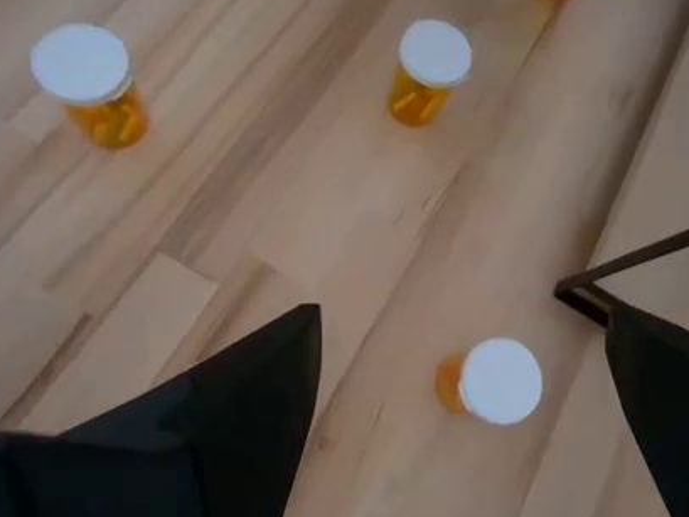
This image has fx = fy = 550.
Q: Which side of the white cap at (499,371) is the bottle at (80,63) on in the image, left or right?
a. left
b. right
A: a.
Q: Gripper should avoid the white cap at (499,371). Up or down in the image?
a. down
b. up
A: b.
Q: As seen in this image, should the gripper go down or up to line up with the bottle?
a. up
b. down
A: a.
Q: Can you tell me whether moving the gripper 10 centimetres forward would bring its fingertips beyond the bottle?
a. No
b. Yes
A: a.
